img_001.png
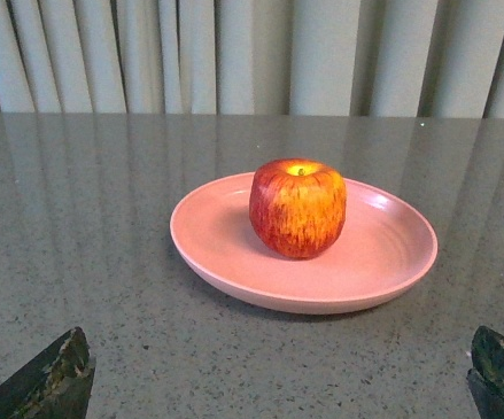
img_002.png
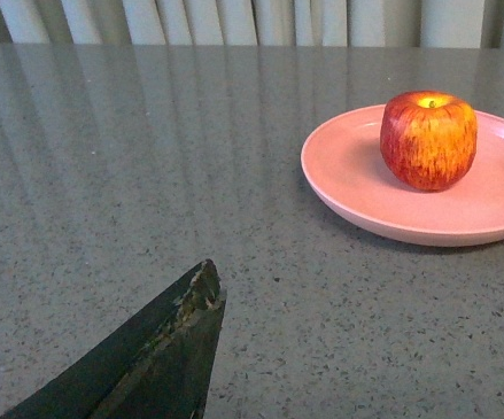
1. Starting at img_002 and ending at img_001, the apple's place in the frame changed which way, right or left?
left
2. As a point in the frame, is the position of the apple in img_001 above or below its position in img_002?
below
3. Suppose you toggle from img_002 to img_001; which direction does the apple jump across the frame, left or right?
left
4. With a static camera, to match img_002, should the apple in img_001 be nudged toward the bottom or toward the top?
toward the top
